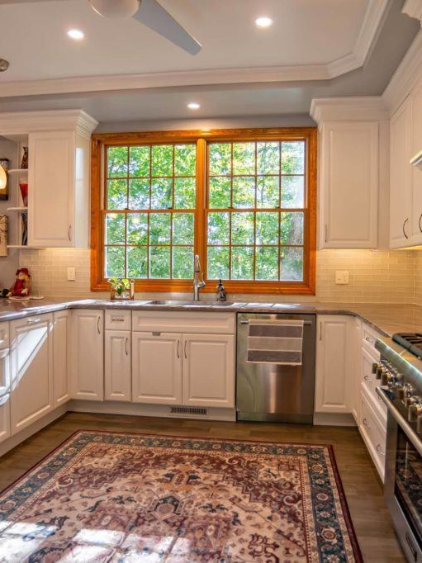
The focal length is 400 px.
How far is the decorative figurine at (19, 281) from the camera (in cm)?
381.8
